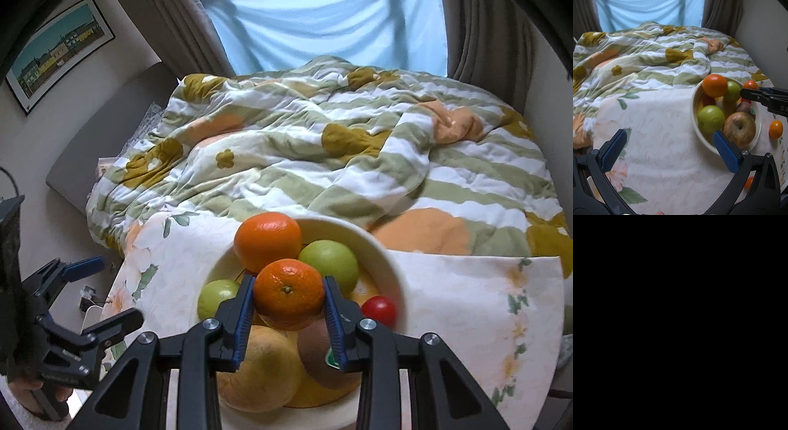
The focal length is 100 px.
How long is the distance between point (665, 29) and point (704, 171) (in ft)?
3.383

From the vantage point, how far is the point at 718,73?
1.791 feet

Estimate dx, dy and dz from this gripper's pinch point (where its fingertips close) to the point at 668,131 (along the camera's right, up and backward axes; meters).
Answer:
(-0.012, -0.023, -0.077)

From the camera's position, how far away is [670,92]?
26.1 centimetres

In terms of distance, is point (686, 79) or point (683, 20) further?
point (683, 20)

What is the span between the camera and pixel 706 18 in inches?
33.59

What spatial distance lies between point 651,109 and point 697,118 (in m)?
0.106

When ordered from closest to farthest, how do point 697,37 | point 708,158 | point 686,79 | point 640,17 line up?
1. point 708,158
2. point 686,79
3. point 697,37
4. point 640,17

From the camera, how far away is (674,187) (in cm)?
15.7

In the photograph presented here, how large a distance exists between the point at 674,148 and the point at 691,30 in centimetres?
98.0

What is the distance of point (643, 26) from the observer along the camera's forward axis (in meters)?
0.726

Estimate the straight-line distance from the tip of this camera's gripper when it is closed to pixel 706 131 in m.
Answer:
0.081

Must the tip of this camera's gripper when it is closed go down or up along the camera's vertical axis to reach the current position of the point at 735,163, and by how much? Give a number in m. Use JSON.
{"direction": "down", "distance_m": 0.019}

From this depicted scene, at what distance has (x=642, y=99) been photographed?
0.236 m

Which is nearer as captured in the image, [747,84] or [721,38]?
[747,84]

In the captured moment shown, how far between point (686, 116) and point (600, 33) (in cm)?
90.3

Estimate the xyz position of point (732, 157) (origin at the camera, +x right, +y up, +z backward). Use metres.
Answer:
(0.044, -0.042, -0.071)

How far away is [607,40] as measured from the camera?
465 millimetres

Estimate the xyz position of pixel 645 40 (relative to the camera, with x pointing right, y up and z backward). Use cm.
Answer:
(-23.8, 47.5, -58.3)

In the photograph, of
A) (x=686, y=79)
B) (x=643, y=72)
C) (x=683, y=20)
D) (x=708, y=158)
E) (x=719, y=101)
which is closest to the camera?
(x=708, y=158)

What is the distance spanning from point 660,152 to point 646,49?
63.3 cm

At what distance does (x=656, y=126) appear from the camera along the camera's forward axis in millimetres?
210

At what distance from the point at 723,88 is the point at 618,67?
1.770ft

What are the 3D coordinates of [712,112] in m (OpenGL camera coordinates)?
(0.057, -0.009, -0.176)

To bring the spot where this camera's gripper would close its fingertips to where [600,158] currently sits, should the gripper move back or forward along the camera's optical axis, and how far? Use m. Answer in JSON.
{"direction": "back", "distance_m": 0.079}

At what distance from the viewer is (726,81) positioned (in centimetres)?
20.2

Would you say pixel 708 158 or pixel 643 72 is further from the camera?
pixel 643 72
